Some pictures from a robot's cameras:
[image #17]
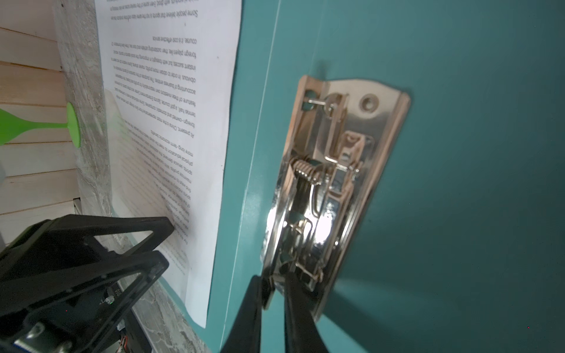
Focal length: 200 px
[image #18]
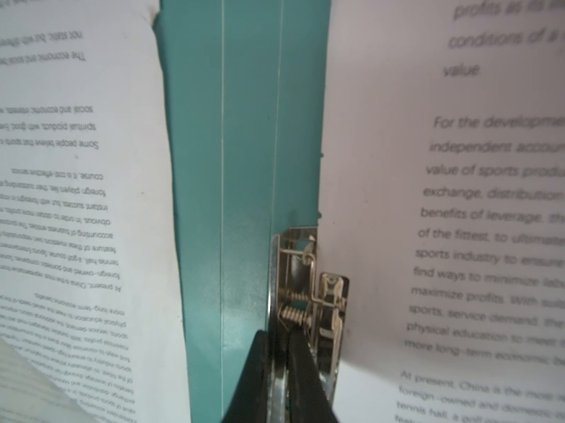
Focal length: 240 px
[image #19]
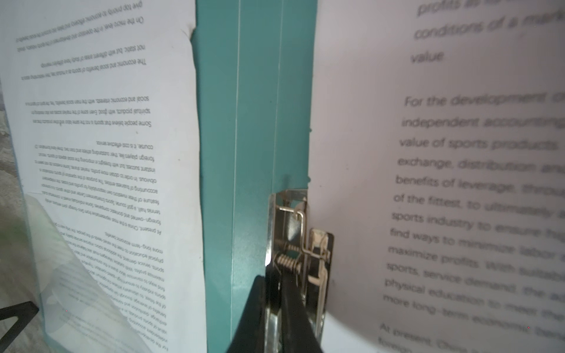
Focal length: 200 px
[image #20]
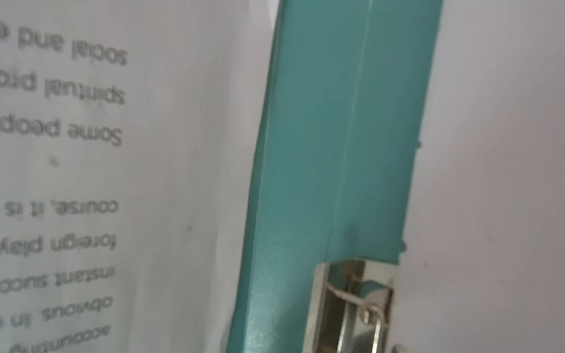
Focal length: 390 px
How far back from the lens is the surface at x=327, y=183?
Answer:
Roughly 9.0 cm.
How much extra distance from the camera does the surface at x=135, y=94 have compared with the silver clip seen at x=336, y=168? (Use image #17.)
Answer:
Roughly 10.1 cm.
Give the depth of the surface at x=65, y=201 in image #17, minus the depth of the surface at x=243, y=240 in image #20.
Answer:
38.4 cm.
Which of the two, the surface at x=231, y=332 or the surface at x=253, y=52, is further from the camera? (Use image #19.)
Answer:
The surface at x=231, y=332.
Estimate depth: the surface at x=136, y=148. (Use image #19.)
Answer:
Roughly 12.2 cm.
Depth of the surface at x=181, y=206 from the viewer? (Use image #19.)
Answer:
Roughly 11.5 cm.
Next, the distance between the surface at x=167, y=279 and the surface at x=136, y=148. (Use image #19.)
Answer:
Roughly 8.2 cm.
